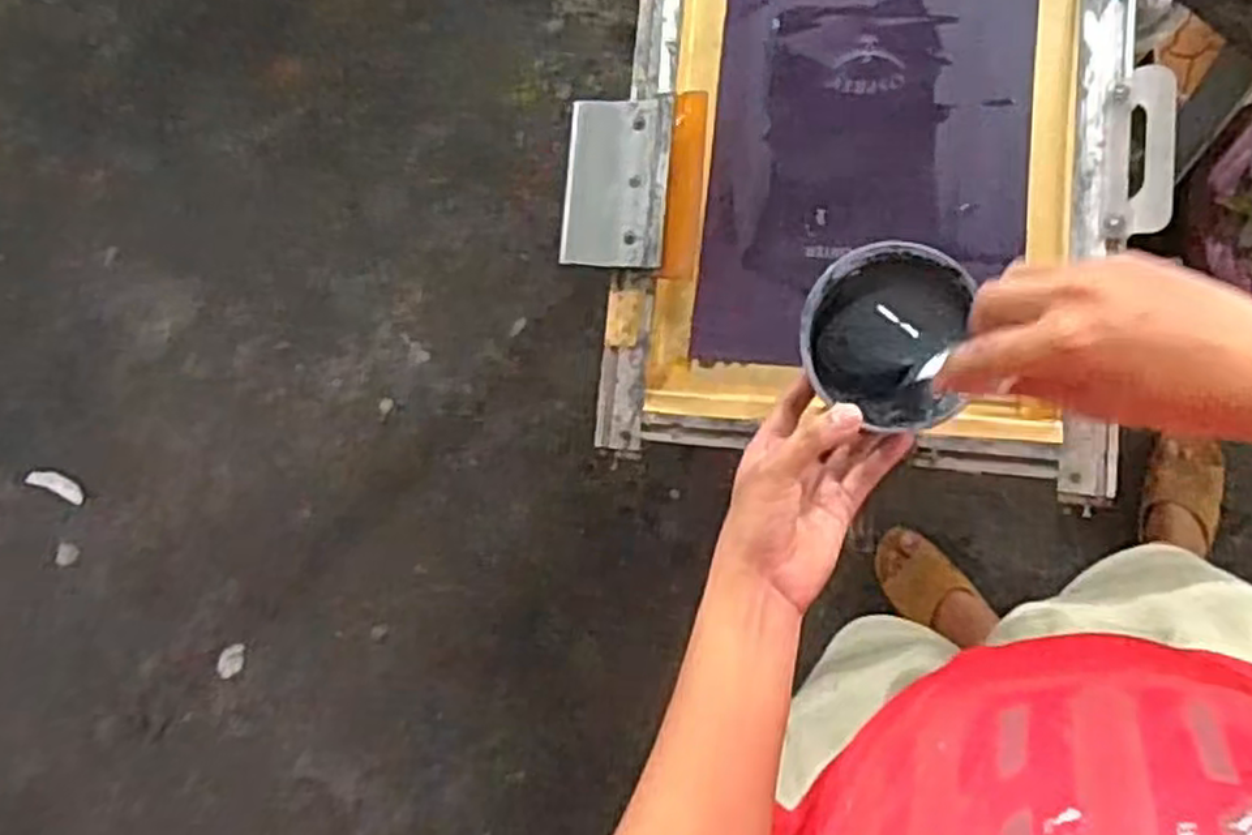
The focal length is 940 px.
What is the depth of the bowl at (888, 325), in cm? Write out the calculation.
Edge pixels: (888, 241), (888, 433)
Actual size ≈ 12.0 cm
Apparent size = 433 - 241 = 192 px
Distance = focal length × actual size / apparent size = 940 × 12.0 / 192 = 58.8 cm
